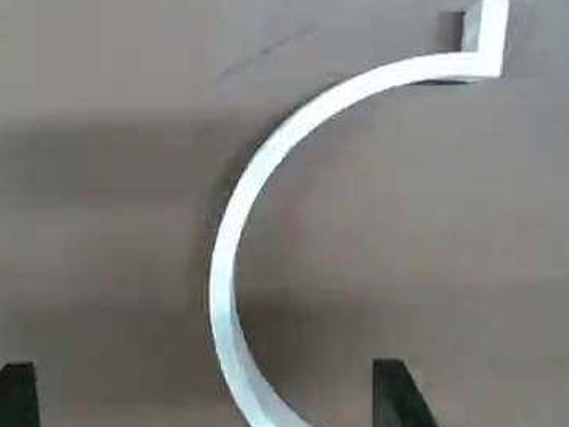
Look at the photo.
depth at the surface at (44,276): 8.9 inches
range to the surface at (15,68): 8.2 inches
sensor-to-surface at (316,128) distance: 8.4 inches
